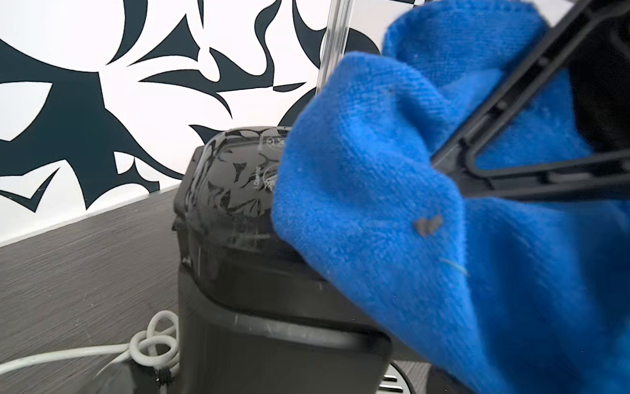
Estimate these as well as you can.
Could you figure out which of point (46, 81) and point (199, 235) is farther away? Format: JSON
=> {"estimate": "point (46, 81)"}
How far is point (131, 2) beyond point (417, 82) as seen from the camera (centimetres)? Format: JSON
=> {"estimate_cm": 30.2}
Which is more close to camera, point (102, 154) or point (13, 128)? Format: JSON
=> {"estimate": "point (13, 128)"}
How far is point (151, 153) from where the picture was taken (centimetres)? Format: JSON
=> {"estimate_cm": 50.3}
